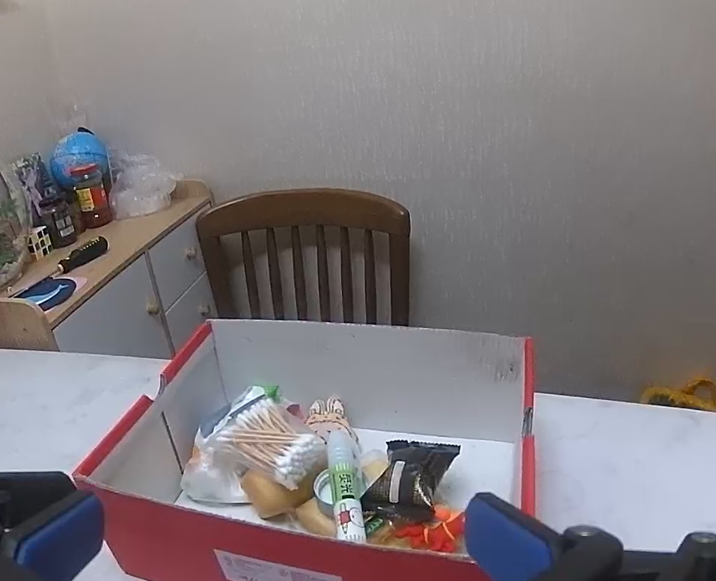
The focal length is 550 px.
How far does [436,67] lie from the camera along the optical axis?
41.12 inches

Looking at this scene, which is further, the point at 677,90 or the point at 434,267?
the point at 434,267

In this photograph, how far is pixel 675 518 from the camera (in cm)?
36.9

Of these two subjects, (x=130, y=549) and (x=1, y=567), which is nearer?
(x=1, y=567)

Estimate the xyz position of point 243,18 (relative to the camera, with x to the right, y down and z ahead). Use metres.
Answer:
(-0.219, -0.578, 1.055)

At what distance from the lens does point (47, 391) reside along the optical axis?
0.597 m

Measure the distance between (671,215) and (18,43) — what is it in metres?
1.470

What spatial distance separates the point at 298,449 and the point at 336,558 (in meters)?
0.119

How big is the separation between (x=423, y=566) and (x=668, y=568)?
20.3cm

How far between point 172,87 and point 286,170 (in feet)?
1.055

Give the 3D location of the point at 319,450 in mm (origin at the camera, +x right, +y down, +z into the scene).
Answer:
(-27, 117, 395)

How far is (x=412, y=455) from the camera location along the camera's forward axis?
0.382 m

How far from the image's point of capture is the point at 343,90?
3.600ft

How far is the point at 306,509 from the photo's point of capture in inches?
15.21

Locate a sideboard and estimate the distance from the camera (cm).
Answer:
(119,274), 88.1 cm

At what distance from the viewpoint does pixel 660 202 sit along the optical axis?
3.473 feet

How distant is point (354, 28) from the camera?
1035 mm

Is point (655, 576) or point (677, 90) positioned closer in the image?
point (655, 576)
